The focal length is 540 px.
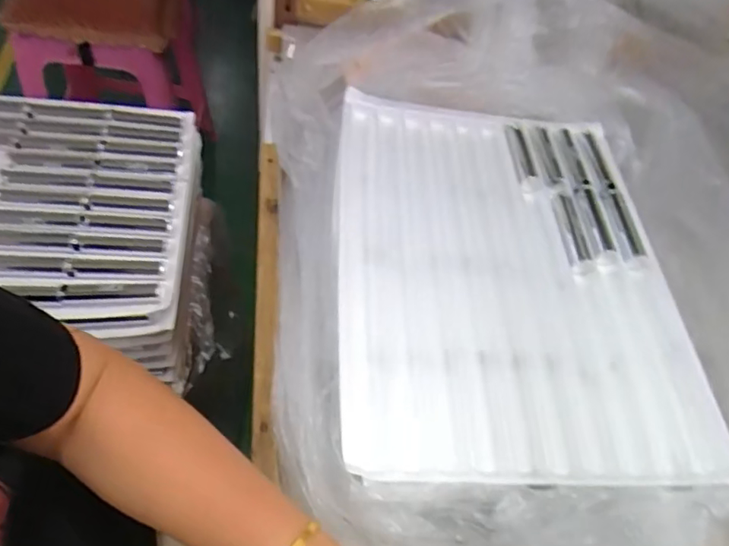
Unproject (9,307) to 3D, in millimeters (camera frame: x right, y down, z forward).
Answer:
(-196, 20, 296)

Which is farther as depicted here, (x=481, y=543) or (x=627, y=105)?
(x=627, y=105)

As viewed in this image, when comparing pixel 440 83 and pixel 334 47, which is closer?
pixel 440 83

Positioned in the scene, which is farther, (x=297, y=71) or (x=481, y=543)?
(x=297, y=71)

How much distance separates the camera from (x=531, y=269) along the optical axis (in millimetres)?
516

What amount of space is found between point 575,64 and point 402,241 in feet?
1.166

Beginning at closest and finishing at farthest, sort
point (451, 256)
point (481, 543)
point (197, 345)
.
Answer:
1. point (481, 543)
2. point (451, 256)
3. point (197, 345)

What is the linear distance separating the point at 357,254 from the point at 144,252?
0.237 meters

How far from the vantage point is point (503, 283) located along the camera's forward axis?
1.659 ft

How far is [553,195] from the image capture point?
567 millimetres

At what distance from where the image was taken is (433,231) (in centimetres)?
50.9

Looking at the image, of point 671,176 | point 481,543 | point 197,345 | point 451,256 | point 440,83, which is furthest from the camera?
point 197,345

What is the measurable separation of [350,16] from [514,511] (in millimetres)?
649

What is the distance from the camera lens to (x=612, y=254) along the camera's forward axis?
523mm

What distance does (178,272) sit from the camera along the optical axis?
57.7 cm

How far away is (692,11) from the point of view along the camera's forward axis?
779 mm

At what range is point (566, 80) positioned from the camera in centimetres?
65.2

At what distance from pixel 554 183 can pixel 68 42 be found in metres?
0.962

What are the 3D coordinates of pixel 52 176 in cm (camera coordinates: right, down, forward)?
(-34.7, -10.5, 61.1)

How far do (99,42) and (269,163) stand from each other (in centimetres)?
68.2

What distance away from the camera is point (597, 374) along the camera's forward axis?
0.448 meters

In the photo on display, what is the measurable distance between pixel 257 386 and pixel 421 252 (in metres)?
0.191

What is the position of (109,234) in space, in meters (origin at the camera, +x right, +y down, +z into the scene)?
(-0.272, -0.040, 0.580)
